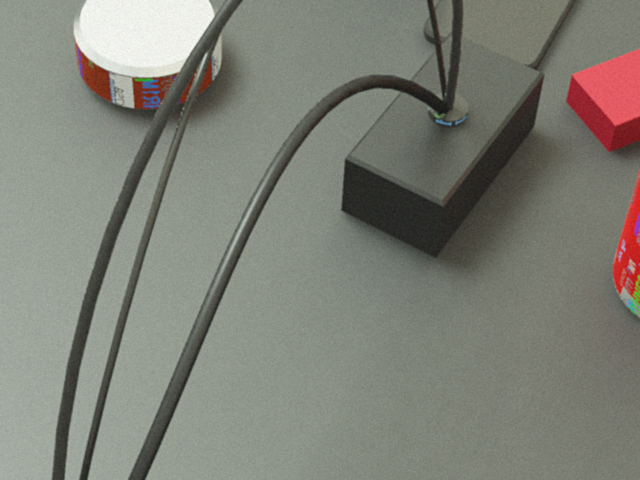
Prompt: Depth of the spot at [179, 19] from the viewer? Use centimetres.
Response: Looking through the camera, the spot at [179, 19] is about 96.1 centimetres away.

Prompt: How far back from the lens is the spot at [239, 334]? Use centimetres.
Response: In this image, the depth of the spot at [239, 334] is roughly 86.6 centimetres.

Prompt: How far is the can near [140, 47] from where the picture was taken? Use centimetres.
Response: Relative to the camera, the can near [140, 47] sits at a depth of 94.6 centimetres.

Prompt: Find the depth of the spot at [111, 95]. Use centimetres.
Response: Looking through the camera, the spot at [111, 95] is about 95.5 centimetres away.

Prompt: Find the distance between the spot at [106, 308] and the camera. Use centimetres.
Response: From where the picture was taken, the spot at [106, 308] is about 87.4 centimetres away.

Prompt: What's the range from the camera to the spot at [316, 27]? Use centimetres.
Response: Seen from the camera, the spot at [316, 27] lies at a depth of 101.1 centimetres.

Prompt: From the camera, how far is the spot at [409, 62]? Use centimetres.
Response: The scene depth at the spot at [409, 62] is 99.5 centimetres.

